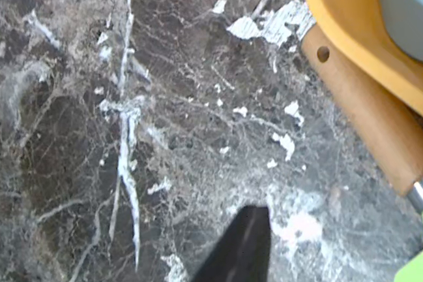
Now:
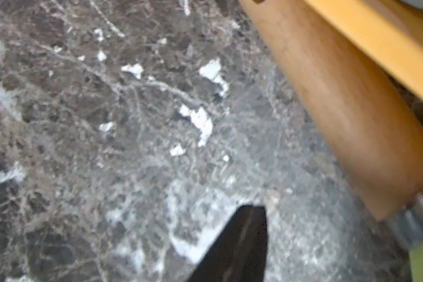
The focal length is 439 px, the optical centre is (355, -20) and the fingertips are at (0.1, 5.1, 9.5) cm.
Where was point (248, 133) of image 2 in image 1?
[318, 150]
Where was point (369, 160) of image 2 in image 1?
[393, 162]
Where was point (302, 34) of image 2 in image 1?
[350, 81]
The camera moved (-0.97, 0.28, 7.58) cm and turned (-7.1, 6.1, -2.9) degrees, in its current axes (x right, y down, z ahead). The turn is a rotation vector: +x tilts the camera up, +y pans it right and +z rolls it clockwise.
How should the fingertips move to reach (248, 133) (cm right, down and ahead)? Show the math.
In image 1: (318, 150)
Lens distortion: small, but non-square pixels can throw off triangulation
Estimated depth ≈ 14.0 cm
Right of the camera ≈ -3.4 cm
Down from the camera ≈ 4.5 cm
Offset = (right, down, depth) - fingertips = (-3.4, 4.5, 14.0) - (0.1, 5.1, 9.5) = (-3.5, -0.6, 4.5) cm
Would closing now pinch that exact spot? no
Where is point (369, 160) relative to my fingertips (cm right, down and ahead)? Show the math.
In image 1: (393, 162)
Lens distortion: small, but non-square pixels can throw off triangulation
Estimated depth ≈ 10.6 cm
Right of the camera ≈ 0.3 cm
Down from the camera ≈ 4.0 cm
Offset = (right, down, depth) - fingertips = (0.3, 4.0, 10.6) - (0.1, 5.1, 9.5) = (0.2, -1.1, 1.1) cm
Would closing now pinch that exact spot? maybe
